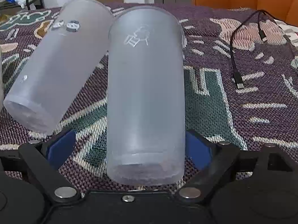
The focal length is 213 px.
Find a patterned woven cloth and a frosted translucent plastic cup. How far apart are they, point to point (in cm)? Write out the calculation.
Patterned woven cloth: pixel (250, 97), depth: about 20.5 cm
Frosted translucent plastic cup: pixel (145, 91), depth: about 12.9 cm
Offset in the image plane: about 12.4 cm
Depth offset = 20.5 - 12.9 = 7.6 cm
Straight-line distance = sqrt(offset in the image plane^2 + depth offset^2) = sqrt(12.4^2 + 7.6^2) = 14.5 cm
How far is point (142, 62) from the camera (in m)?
0.143
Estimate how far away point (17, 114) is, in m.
0.173
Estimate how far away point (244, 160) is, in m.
0.079
